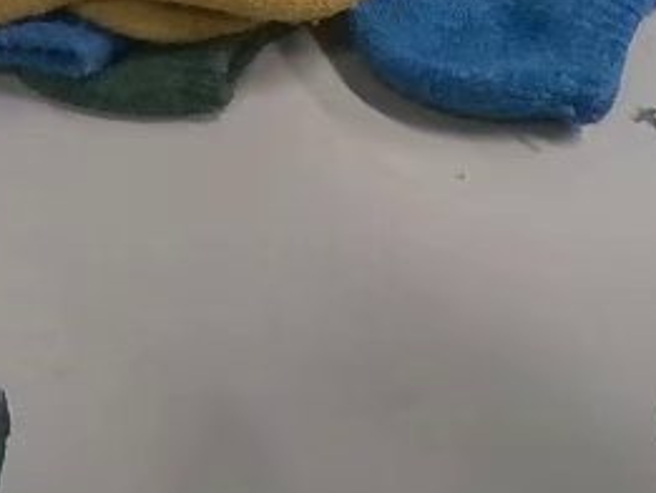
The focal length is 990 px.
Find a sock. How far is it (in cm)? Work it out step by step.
Location: (513, 28)
Edges: (350, 17), (634, 27)
Size in pixels = √((634 − 350)² + (27 − 17)²) = 284 px
Real size ≈ 6.8 cm
Distance from the camera = focal length × real size ÷ size in pixels = 990 × 6.8 ÷ 284 = 23.7 cm
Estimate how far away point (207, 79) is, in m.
0.231
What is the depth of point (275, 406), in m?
0.171
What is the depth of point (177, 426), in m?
0.169
